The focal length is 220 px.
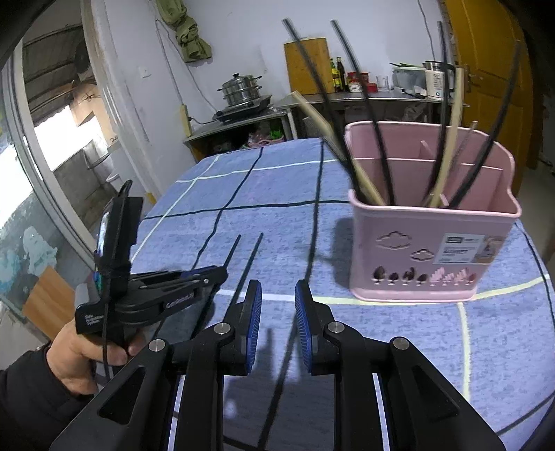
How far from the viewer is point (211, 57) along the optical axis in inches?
50.41

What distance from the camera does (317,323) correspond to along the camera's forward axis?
0.082m

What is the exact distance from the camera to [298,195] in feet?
1.140

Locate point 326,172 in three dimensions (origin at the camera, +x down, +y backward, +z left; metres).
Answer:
(-0.098, -0.386, -0.092)

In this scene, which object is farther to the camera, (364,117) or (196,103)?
(196,103)

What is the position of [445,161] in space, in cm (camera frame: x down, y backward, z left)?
(-4.8, -11.4, -12.0)

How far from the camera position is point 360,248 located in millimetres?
158

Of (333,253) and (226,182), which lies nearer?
(333,253)

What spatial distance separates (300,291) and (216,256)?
208 millimetres

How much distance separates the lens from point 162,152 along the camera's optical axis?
3.855 feet

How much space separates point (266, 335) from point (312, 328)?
0.417 feet

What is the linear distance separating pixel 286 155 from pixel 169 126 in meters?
1.109

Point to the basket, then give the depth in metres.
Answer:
(428, 243), 0.126 metres

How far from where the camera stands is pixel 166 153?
1.207m

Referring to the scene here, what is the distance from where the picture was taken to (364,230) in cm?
14.2

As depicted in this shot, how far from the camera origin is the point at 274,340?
18.1 cm

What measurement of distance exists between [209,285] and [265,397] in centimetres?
13.5

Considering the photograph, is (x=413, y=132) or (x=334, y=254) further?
(x=334, y=254)

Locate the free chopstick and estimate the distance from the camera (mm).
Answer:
(248, 268), 260 mm
